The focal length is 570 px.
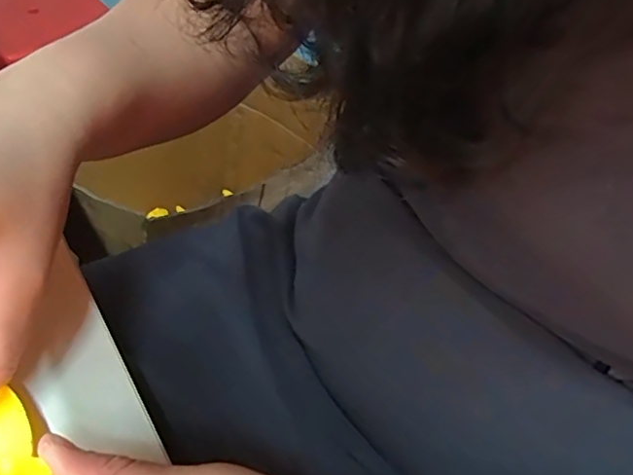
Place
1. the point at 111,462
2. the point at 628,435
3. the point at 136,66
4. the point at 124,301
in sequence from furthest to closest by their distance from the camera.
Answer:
the point at 124,301 > the point at 628,435 > the point at 136,66 > the point at 111,462

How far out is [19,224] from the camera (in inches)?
7.02

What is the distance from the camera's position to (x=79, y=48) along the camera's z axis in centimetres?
22.6

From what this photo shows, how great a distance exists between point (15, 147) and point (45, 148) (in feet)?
0.039

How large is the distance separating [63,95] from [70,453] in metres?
0.127

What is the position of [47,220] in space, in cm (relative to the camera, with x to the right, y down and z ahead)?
(-9.5, -0.6, 18.9)

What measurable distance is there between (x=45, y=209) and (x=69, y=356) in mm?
71

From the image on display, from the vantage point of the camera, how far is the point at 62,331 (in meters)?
0.232

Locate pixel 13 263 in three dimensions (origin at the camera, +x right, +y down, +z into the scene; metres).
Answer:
(-0.102, 0.009, 0.178)

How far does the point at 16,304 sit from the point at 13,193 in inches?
1.48

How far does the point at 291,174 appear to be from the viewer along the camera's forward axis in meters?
0.785

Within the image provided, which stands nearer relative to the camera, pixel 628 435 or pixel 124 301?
pixel 628 435

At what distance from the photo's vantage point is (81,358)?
22.7 centimetres

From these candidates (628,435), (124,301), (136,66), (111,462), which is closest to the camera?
(111,462)

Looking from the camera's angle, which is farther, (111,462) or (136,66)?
(136,66)

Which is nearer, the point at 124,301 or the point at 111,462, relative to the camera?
the point at 111,462

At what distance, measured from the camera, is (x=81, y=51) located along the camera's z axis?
0.739 ft

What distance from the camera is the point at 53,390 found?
0.215 m

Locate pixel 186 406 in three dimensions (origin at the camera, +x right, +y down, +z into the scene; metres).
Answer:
(-0.069, 0.087, 0.297)

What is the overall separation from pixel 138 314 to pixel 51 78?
15.6cm

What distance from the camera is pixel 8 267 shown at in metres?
0.178

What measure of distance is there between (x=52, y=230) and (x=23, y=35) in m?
0.922

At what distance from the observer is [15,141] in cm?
18.2
